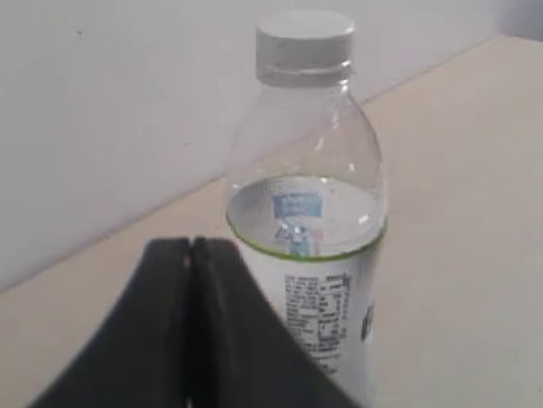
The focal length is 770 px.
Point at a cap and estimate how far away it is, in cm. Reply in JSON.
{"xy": [303, 46], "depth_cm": 29.7}
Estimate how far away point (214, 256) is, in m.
0.109
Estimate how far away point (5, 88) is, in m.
0.503
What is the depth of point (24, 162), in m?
0.529
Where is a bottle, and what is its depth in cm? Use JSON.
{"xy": [306, 207], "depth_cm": 31.4}
